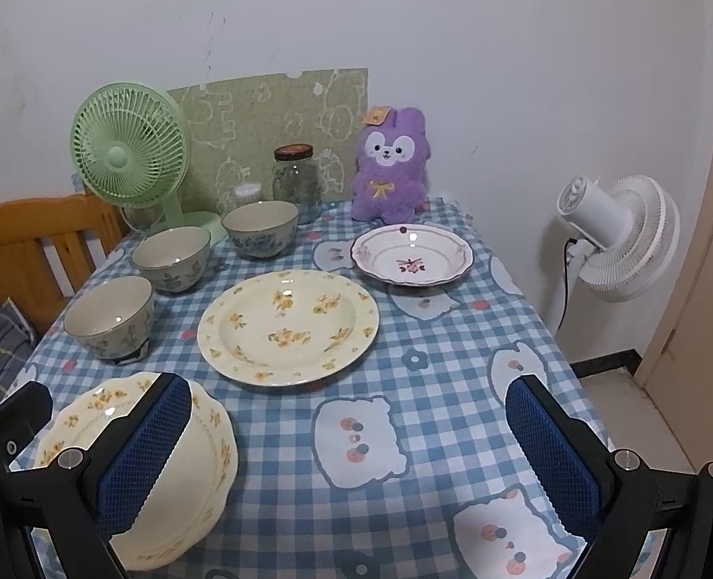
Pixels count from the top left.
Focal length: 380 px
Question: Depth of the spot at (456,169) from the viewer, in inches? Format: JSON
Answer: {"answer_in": 30.0}

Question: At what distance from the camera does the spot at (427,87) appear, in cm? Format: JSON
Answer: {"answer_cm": 66.0}

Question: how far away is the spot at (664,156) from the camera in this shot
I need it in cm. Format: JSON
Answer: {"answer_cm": 75.6}

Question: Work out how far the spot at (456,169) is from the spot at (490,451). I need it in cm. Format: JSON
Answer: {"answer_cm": 61.4}

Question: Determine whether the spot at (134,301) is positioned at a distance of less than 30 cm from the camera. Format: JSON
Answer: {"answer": false}

